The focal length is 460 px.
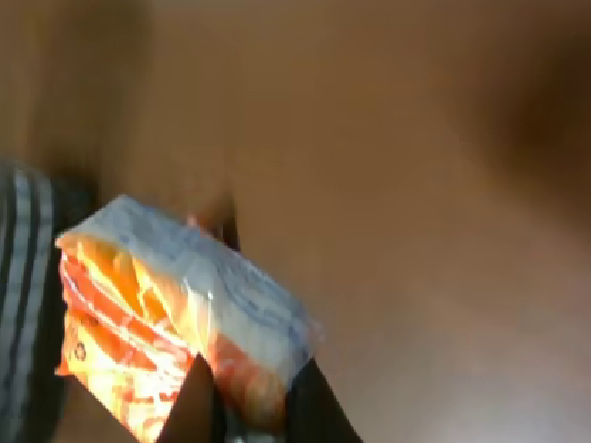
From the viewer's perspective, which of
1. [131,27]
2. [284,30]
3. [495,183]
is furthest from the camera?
[131,27]

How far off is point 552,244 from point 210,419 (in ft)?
0.552

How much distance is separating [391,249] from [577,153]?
0.284 ft

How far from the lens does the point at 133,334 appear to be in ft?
0.332

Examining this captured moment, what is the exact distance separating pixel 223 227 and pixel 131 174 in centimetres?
15.8

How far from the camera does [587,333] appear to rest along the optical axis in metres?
0.180

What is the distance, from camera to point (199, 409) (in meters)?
0.068

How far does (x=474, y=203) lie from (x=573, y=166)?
3.9cm

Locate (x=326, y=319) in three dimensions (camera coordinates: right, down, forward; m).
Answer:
(0.016, 0.054, 0.257)

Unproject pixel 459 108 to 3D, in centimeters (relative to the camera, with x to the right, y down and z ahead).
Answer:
(7.5, -5.2, 22.1)

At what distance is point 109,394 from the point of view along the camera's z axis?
0.110 metres

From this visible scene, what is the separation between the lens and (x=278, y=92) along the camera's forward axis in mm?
304

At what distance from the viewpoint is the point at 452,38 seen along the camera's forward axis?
227mm

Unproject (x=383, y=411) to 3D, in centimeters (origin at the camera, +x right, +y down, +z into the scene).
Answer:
(4.1, 9.2, 22.8)

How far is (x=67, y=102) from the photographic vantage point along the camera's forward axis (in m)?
0.577

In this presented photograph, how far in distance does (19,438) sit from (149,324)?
51.1 cm

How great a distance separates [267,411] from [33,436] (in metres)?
0.538

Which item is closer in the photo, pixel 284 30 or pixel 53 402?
pixel 284 30

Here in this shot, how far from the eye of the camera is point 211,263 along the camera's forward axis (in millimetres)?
98

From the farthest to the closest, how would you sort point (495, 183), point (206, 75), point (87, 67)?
point (87, 67) → point (206, 75) → point (495, 183)

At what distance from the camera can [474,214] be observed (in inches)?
8.32

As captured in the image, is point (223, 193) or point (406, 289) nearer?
point (406, 289)

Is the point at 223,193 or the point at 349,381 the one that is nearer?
the point at 349,381
